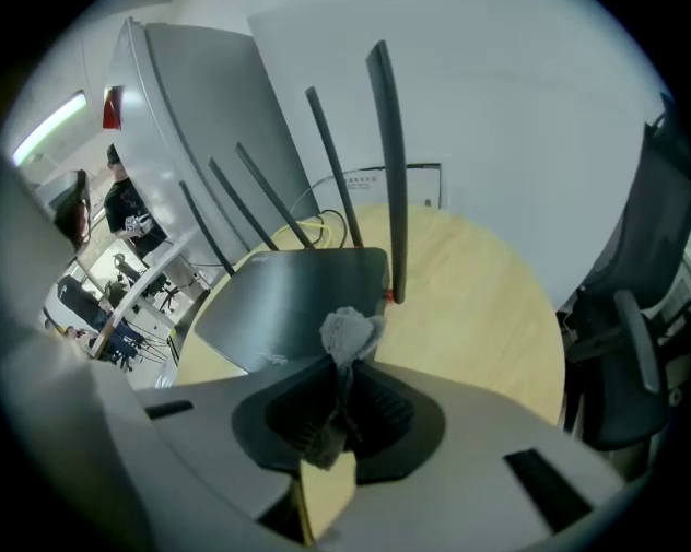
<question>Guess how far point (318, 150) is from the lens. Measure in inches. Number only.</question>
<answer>16.1</answer>
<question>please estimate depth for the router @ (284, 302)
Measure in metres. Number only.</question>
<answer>0.182</answer>
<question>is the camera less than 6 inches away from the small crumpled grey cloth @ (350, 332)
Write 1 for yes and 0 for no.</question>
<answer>1</answer>
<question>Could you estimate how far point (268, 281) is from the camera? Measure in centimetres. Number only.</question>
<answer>21.6</answer>
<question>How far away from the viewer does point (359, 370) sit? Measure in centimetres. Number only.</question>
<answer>8.8</answer>
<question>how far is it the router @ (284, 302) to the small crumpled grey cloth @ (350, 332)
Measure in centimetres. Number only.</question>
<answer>10.7</answer>
